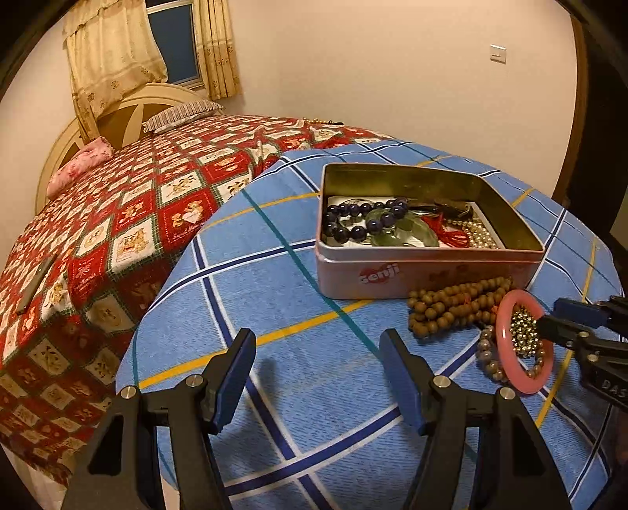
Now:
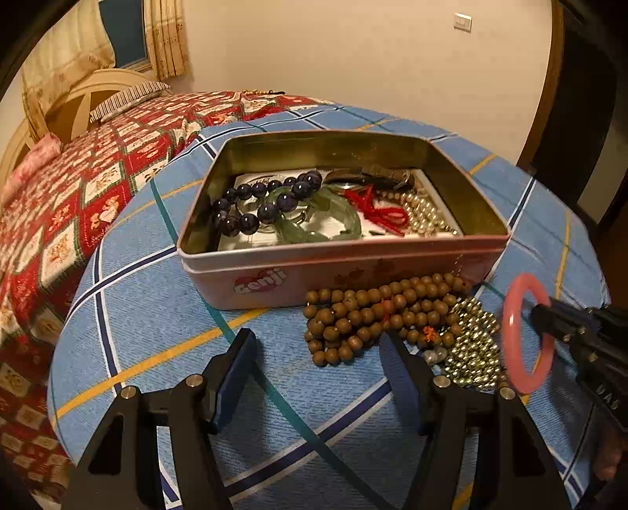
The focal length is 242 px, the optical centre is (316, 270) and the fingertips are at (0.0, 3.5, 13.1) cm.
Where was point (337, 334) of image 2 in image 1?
[435, 313]
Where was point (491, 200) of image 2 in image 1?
[530, 226]
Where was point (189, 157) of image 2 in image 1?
[277, 175]
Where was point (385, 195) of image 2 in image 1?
[450, 222]
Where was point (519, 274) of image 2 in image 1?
[551, 286]
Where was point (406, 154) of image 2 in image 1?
[463, 189]
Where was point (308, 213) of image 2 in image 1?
[396, 231]
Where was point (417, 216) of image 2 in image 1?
[475, 239]
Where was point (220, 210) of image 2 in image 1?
[330, 222]
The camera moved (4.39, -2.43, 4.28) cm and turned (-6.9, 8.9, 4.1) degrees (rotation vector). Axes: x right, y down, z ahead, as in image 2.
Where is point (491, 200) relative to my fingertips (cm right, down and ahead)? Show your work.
Same point in image 1: (530, 226)
Lens distortion: too large to triangulate
Depth by eye ≈ 21.3 cm
Right of the camera ≈ 19.8 cm
Down from the camera ≈ -8.0 cm
Offset = (right, down, depth) − fingertips = (19.8, -8.0, 21.3) − (0.0, 3.5, 13.1) = (19.8, -11.5, 8.2) cm
Between the fingers? no
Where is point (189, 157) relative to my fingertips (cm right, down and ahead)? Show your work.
Same point in image 1: (277, 175)
Lens distortion: too large to triangulate
Depth by eye ≈ 23.8 cm
Right of the camera ≈ -15.2 cm
Down from the camera ≈ -13.5 cm
Offset = (right, down, depth) − fingertips = (-15.2, -13.5, 23.8) − (0.0, 3.5, 13.1) = (-15.2, -17.0, 10.7) cm
Between the fingers? no
